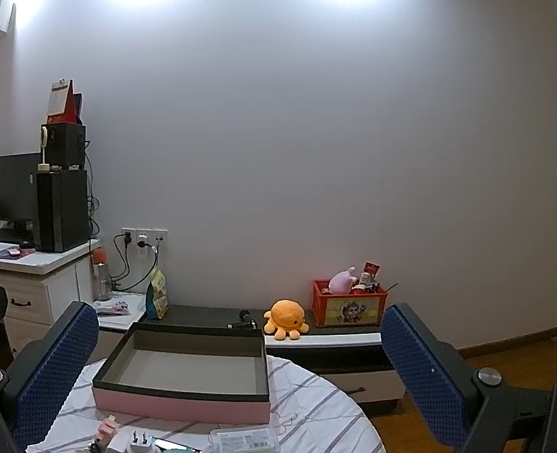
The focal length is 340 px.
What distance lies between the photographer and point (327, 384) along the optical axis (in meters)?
0.568

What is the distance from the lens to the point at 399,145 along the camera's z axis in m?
1.586

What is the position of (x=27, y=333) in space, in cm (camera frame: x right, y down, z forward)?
(-102.5, 47.1, 107.3)

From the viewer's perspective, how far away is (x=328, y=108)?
1.539 metres

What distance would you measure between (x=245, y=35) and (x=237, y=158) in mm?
622

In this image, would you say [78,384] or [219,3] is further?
[219,3]

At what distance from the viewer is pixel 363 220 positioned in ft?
5.335

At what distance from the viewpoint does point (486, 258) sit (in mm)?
1708

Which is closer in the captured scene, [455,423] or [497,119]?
[455,423]

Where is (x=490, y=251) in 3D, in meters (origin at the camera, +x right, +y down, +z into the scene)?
(1.248, 0.159, 1.704)

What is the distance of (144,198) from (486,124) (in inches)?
74.60

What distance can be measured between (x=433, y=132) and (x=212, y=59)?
117.5cm

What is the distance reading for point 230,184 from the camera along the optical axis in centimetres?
156.0

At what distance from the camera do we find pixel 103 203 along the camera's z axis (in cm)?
153.6

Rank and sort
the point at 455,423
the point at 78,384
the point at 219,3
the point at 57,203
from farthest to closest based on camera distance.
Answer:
the point at 219,3 > the point at 57,203 > the point at 78,384 > the point at 455,423

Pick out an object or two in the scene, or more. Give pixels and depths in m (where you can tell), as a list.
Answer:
- clear packet box (246, 440)
- round striped table (332, 426): 0.446 m
- open pink-sided box (183, 402): 0.436 m

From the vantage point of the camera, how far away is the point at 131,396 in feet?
1.404

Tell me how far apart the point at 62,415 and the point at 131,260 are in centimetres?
125.8
